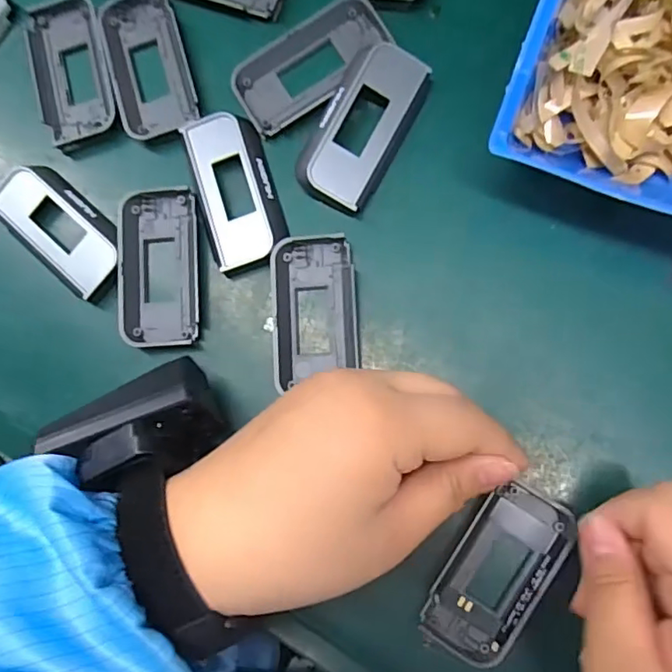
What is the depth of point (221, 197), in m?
0.264
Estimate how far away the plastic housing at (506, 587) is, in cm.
24.0
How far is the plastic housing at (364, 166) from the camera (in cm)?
25.9
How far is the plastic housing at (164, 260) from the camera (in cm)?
26.9
